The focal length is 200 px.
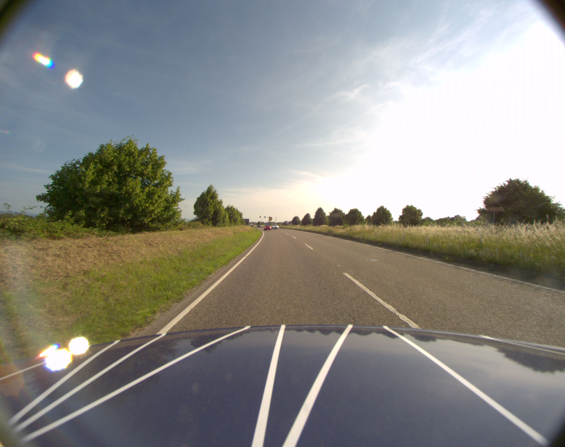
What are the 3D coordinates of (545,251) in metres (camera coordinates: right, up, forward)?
(7.27, -0.71, 5.50)

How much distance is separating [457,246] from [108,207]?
50.8ft

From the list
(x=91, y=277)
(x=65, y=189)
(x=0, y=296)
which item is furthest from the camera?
(x=65, y=189)

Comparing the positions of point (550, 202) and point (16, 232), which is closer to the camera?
point (16, 232)

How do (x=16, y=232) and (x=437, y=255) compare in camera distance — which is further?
(x=437, y=255)

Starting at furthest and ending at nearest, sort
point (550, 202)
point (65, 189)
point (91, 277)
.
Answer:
point (550, 202), point (65, 189), point (91, 277)

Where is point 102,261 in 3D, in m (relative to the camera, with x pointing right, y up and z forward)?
(-4.46, -0.88, 4.88)

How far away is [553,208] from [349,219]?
147 feet

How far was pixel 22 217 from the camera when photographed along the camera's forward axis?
19.7 ft

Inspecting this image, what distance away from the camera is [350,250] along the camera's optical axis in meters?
11.6

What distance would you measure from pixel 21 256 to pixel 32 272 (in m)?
0.56

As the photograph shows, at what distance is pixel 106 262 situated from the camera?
194 inches

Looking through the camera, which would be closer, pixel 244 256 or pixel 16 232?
pixel 16 232

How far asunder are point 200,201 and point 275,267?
20.6 m

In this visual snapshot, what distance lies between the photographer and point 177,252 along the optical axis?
25.7 feet

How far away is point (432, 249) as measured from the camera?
8.30 metres

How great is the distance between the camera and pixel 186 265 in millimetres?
6988

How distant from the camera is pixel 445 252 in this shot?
7.80m

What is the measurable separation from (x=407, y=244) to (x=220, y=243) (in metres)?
10.6

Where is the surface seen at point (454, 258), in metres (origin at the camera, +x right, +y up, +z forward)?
(6.26, -1.19, 7.26)

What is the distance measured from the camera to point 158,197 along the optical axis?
10.4m

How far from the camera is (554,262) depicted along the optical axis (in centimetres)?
509

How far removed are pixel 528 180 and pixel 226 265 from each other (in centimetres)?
3287
